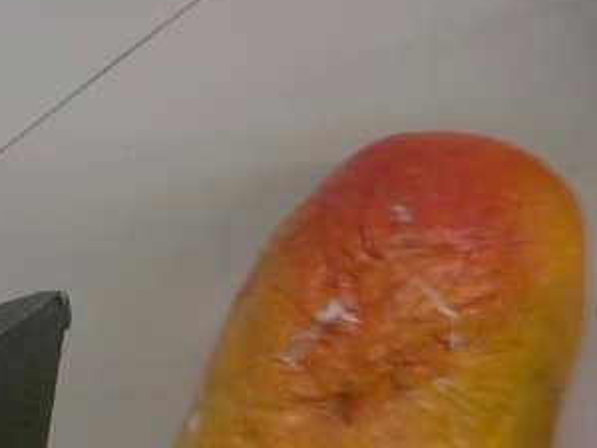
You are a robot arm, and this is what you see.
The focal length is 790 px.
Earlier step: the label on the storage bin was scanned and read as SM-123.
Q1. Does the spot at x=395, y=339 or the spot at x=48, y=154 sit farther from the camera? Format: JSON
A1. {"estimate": "spot at x=48, y=154"}

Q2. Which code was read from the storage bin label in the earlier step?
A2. SM-123

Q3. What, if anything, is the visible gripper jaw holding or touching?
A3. Nothing visible

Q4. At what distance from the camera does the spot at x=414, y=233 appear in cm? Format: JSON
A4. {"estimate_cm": 12}

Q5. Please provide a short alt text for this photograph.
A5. A wrinkled red, orange and yellow mango lies on a pale surface near a dark gripper tip.

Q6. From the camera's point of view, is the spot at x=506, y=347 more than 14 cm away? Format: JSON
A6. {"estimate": false}

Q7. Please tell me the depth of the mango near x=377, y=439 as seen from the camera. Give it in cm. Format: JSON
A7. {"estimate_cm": 10}

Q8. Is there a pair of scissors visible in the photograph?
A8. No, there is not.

